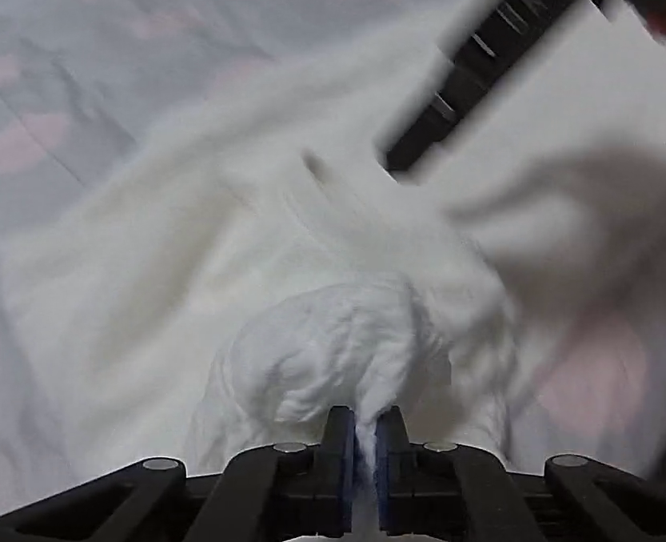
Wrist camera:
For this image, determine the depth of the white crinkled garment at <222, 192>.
About 32.4cm from the camera.
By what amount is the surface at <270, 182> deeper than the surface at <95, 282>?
by 5.2cm
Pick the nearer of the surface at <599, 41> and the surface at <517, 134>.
Closer: the surface at <517, 134>
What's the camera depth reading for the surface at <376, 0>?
Maybe 49.3cm.
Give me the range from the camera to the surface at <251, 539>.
Maybe 7.3cm.
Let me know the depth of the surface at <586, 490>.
The depth is 8.2cm.
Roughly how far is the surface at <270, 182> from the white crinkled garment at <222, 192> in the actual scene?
approx 2.7cm
